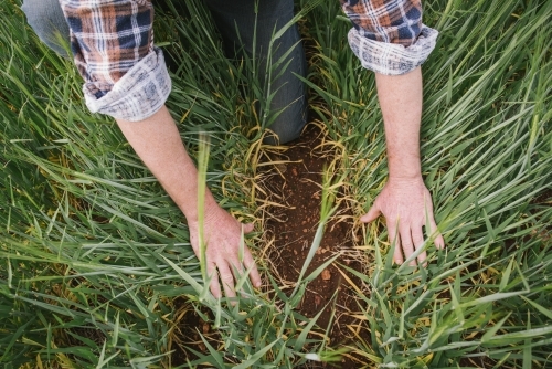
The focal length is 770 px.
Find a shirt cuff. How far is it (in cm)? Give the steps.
Position in the image: (392, 52)
Endpoints: (354, 54), (434, 48)
Span in the image = √((434 - 354)² + (54 - 48)²) = 80 px
True span ≈ 13.5 cm
Depth = focal length · true span / span in the image = 770 · 13.5 / 80 = 129.9 cm
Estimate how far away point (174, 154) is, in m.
1.326
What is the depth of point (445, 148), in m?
1.429
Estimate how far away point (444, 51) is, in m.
1.474
